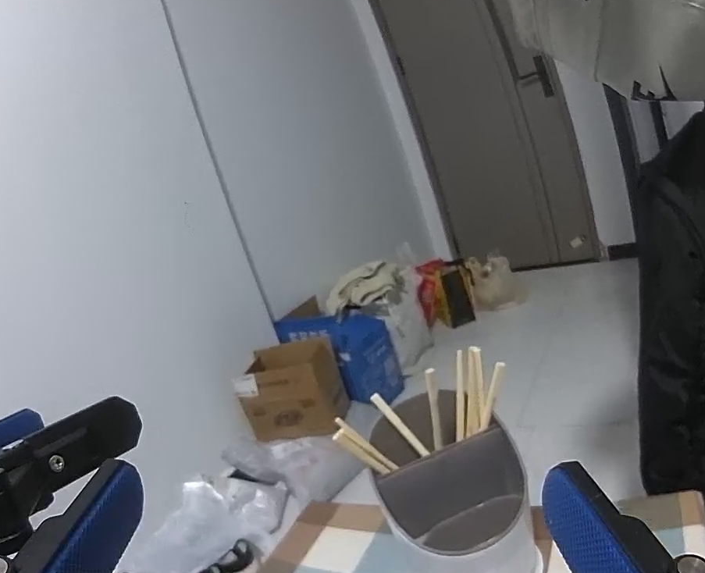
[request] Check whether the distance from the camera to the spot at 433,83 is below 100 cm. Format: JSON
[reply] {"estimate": false}
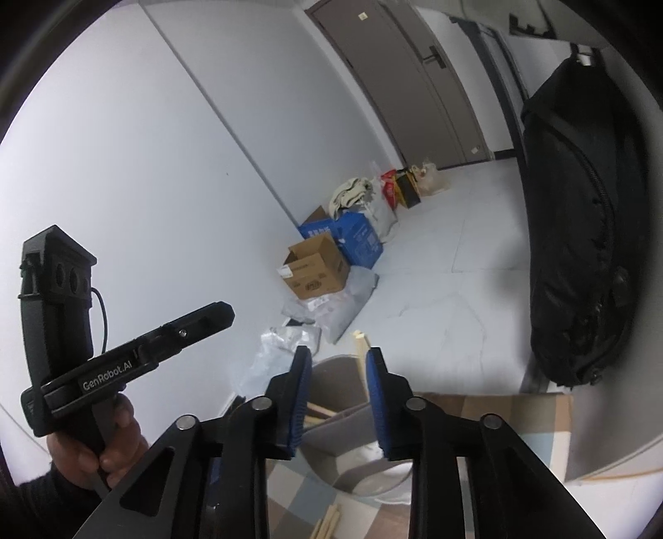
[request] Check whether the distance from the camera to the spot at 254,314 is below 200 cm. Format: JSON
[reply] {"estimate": true}
